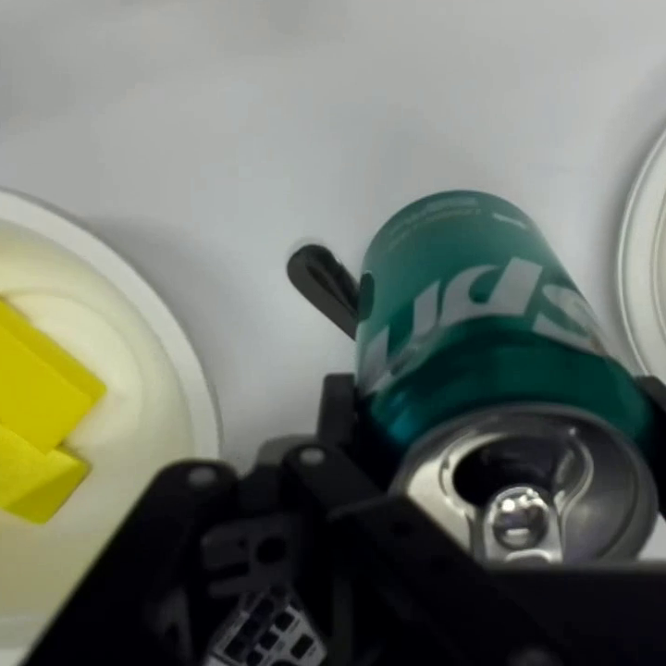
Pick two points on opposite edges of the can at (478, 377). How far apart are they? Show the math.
Physical size ≈ 5.5 cm
Opposite edges: (357, 383), (625, 370)
Size in the image = √((625 - 357)² + (383 - 370)²) = 268 px
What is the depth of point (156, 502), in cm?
10.7
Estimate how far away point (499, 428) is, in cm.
12.6
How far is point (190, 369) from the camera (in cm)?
18.4
